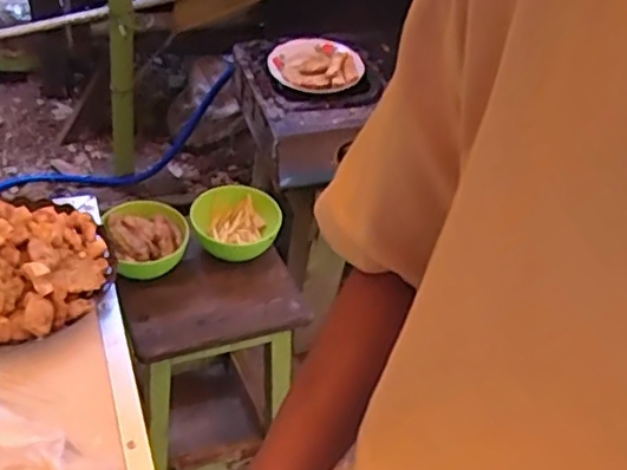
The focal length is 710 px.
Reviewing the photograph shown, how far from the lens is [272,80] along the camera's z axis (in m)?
1.361

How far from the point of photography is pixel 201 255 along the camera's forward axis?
1.178 m

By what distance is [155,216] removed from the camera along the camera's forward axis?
116.0 cm

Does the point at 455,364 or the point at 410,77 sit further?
the point at 410,77

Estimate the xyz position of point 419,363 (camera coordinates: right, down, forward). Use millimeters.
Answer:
(45, 56, 317)

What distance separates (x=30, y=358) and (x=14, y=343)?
0.89 inches

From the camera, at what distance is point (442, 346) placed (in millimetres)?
302

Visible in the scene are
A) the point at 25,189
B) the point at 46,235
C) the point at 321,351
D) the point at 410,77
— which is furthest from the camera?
the point at 25,189

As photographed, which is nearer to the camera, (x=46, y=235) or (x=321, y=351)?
(x=321, y=351)

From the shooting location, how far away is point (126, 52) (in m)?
1.592

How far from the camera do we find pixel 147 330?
1058 mm

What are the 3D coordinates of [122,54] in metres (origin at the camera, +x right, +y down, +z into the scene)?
(-0.433, -0.405, 1.593)

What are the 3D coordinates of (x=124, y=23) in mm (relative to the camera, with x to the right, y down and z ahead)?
(-430, -479, 1606)

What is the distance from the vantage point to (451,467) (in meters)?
0.303

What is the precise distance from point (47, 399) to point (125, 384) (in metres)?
0.080

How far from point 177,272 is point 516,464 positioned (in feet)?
3.027

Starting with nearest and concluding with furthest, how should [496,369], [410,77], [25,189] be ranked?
1. [496,369]
2. [410,77]
3. [25,189]

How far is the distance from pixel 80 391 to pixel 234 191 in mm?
602

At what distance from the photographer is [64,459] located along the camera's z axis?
604mm

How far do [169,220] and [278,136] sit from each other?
0.796 ft

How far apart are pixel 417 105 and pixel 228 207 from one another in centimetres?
91.0

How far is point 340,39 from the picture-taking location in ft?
4.651

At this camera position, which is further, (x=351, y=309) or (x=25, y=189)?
(x=25, y=189)
